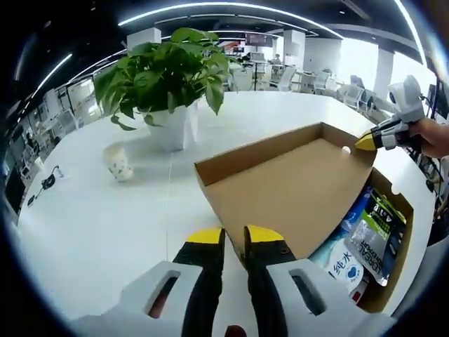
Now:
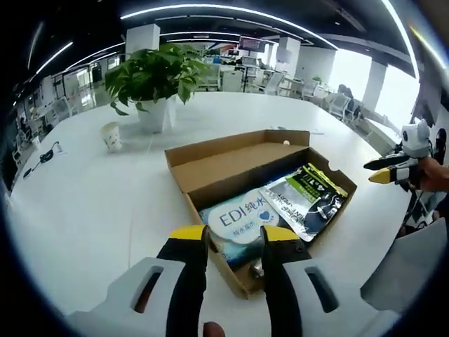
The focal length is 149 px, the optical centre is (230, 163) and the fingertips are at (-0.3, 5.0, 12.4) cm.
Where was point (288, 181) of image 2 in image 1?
[364, 219]
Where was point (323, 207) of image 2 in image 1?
[393, 242]
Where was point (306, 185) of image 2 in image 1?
[378, 219]
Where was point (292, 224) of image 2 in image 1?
[373, 273]
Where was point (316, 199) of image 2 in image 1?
[387, 234]
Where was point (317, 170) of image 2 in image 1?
[381, 195]
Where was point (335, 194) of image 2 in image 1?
[399, 223]
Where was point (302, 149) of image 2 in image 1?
[369, 171]
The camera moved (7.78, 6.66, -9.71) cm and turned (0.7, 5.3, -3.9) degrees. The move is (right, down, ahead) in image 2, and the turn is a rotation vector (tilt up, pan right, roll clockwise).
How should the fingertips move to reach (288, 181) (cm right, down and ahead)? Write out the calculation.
In image 1: (364, 219)
Lens distortion: too large to triangulate
Estimated depth ≈ 25.5 cm
Right of the camera ≈ 10.5 cm
Down from the camera ≈ 3.3 cm
Offset = (right, down, depth) − fingertips = (10.5, 3.3, 25.5) − (-0.3, 5.0, 12.4) = (10.8, -1.7, 13.1) cm
Would the fingertips close on that exact spot? no
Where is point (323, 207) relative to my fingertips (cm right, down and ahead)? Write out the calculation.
In image 1: (393, 242)
Lens distortion: too large to triangulate
Estimated depth ≈ 20.9 cm
Right of the camera ≈ 15.7 cm
Down from the camera ≈ 7.5 cm
Offset = (right, down, depth) − fingertips = (15.7, 7.5, 20.9) − (-0.3, 5.0, 12.4) = (16.0, 2.5, 8.5) cm
Would the fingertips close on that exact spot? no
